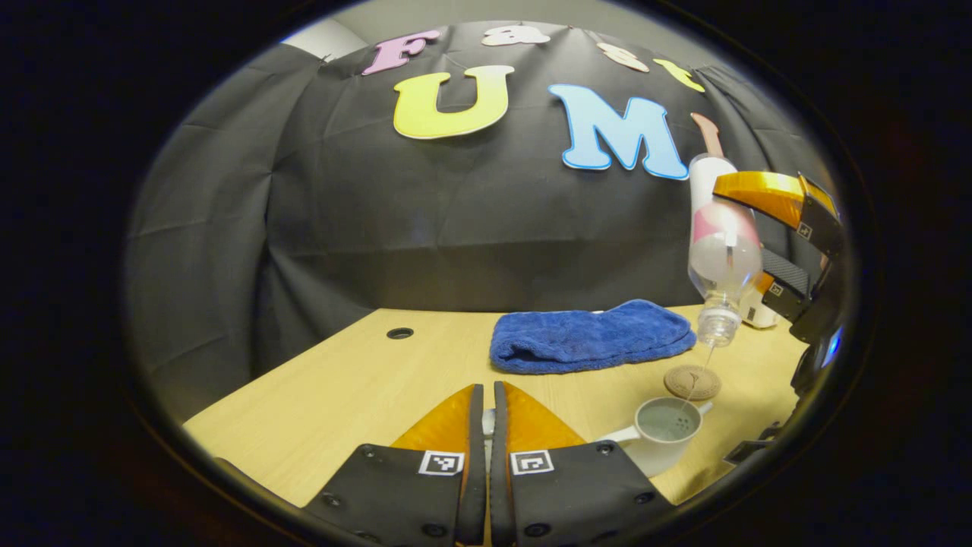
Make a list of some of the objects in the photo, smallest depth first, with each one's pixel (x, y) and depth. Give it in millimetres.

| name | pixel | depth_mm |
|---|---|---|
| blue towel | [634, 331] | 369 |
| blue letter M | [588, 115] | 466 |

